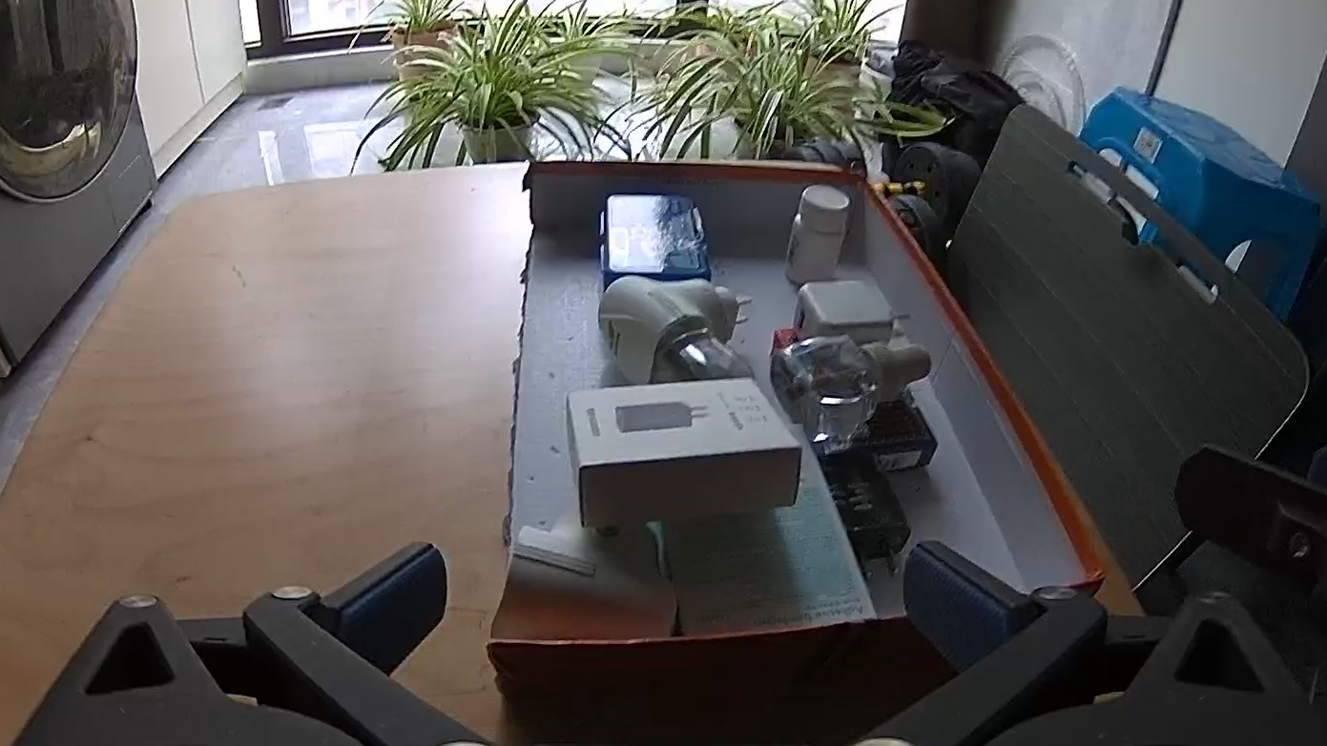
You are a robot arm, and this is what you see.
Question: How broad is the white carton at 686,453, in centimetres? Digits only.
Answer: 7.6

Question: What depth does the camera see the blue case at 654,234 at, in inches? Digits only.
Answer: 15.8

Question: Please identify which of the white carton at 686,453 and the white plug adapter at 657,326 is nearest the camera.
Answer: white carton

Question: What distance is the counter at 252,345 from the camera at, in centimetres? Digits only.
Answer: 35.8

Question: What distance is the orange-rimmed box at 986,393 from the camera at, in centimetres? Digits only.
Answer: 32.3

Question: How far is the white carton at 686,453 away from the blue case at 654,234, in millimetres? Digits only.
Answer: 204

